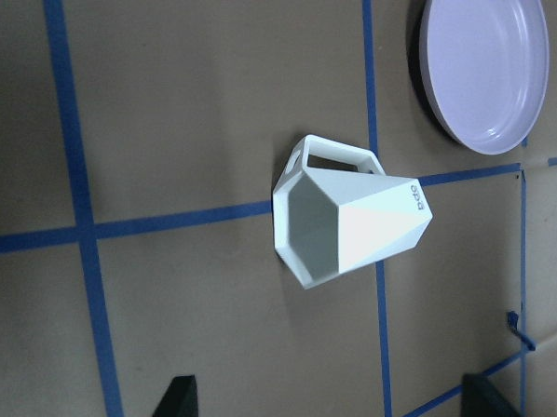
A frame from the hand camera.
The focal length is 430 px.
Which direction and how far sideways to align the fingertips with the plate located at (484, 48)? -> 0.182 m right to line up with the plate located at (484, 48).
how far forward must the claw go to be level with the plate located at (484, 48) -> Looks like 0.310 m.
